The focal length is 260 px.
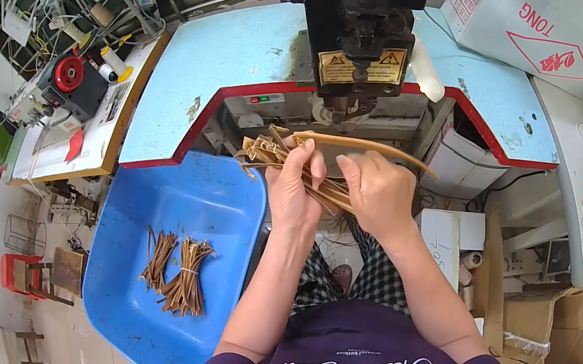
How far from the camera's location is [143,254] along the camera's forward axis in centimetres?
72.3

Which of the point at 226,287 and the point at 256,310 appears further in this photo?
the point at 226,287

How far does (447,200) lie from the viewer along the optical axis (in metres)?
0.982

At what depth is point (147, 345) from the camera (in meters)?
0.525

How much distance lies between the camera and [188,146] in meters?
0.506

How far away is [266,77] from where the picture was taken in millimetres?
509

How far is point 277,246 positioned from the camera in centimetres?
29.9

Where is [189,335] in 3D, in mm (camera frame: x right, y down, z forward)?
(-307, 429, 610)

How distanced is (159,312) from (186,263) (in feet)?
0.697

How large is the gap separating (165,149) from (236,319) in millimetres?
353

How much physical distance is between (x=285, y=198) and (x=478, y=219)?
814mm

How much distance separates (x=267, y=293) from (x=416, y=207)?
34.40 inches

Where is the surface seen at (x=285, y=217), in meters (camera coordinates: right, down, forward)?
(-0.007, 0.040, 0.286)

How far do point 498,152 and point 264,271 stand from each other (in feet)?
1.543

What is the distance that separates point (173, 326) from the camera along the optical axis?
62.6 centimetres

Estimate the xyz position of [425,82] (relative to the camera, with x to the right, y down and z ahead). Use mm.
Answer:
(93, -74, 158)

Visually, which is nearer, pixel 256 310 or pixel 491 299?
pixel 256 310

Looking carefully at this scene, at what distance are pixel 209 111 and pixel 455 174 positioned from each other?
32.13 inches

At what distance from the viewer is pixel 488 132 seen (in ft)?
1.297

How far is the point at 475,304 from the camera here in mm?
680
